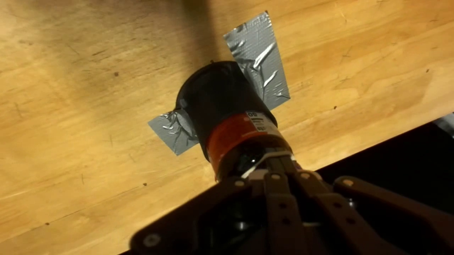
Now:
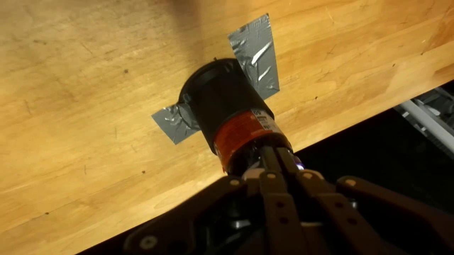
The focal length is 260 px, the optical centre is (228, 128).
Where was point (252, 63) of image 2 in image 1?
[254, 67]
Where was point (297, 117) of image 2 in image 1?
[315, 130]
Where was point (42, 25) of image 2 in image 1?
[25, 24]
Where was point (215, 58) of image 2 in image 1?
[212, 61]
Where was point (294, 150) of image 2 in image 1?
[316, 167]
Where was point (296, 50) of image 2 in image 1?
[305, 53]
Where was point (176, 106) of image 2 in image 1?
[173, 113]
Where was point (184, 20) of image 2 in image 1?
[173, 18]
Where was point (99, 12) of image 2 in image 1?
[81, 11]
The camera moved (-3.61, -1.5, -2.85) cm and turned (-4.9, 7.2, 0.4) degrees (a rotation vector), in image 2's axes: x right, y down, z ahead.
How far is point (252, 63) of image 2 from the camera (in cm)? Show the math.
Same point in image 1: (254, 67)
Lens distortion: small
Without the rotation = (254, 67) rotated by (4.9, -7.2, -0.4) degrees = (221, 43)
Shift in x = 221 - 252 = -31 px
Pixels from centre = 221 - 228 = -7 px
Depth = (focal length * move right - pixels from centre * move ahead) / shift = (260 * (-3.61) - (-7) * (-2.85)) / (-31) = (-938.6 - 19.95) / (-31) = -958.55 / (-31) = 30.9 cm
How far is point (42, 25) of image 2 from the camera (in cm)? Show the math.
Same point in image 1: (25, 24)
Lens distortion: small
Without the rotation = (25, 24) rotated by (4.9, -7.2, -0.4) degrees = (-45, -16)
Shift in x = -45 - 42 = -87 px
Pixels from centre = -45 - 228 = -273 px
Depth = (focal length * move right - pixels from centre * move ahead) / shift = (260 * (-3.61) - (-273) * (-2.85)) / (-87) = (-938.6 - 778.05) / (-87) = -1716.65 / (-87) = 19.7 cm
